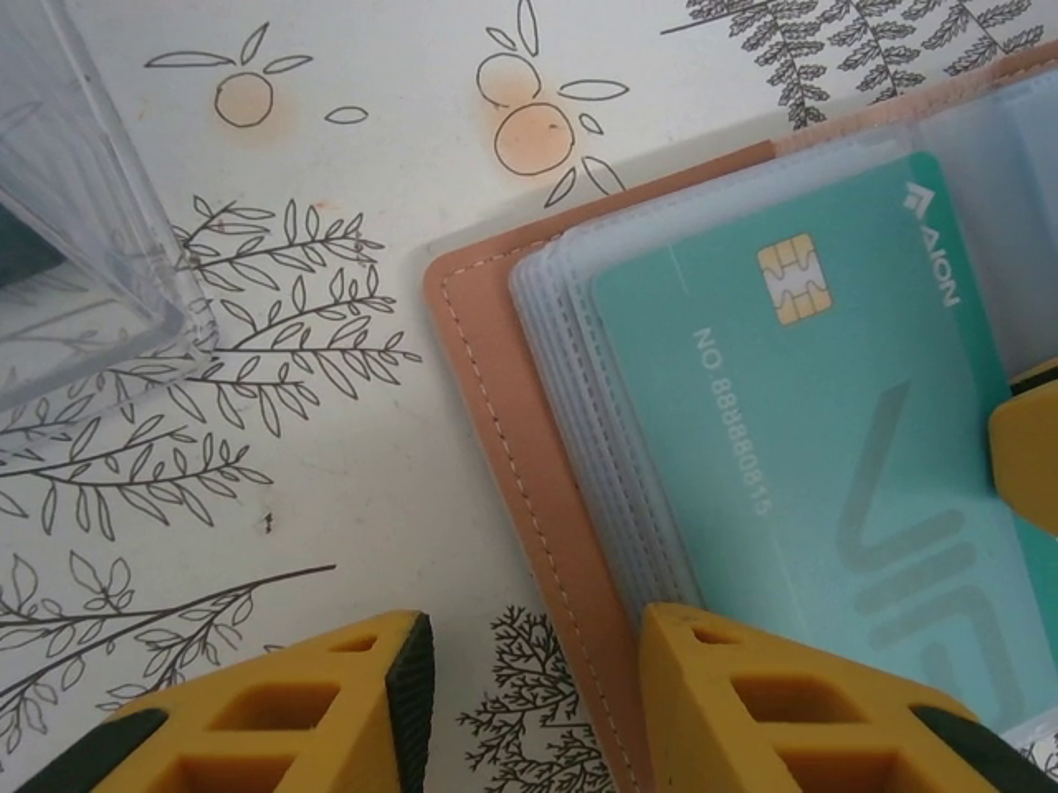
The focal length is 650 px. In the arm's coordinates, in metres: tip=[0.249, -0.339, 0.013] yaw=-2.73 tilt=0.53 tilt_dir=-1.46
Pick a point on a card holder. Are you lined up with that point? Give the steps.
Card holder: pixel (498, 415)
Where the gripper would land: (529, 628)
Offset right in the image ≈ -0.004 m
Offset up in the image ≈ 0.032 m
Image right, in the arm's axes = (cos(yaw), sin(yaw)) = (cos(-2.73), sin(-2.73)) = (-0.916, -0.400)
Image up, in the arm's axes = (-sin(yaw), cos(yaw)) = (0.400, -0.916)
Move = offset right * image right + offset up * image up = -0.004 * (-0.916, -0.400) + 0.032 * (0.400, -0.916) = (0.016, -0.028) m
New position = tip + move = (0.249, -0.339) + (0.016, -0.028) = (0.265, -0.367) m
Distance to move = sqrt(0.016^2 + (-0.028)^2) = 0.032 m
Lined up (within 0.02 m)? 0.032 >= 0.02, so no
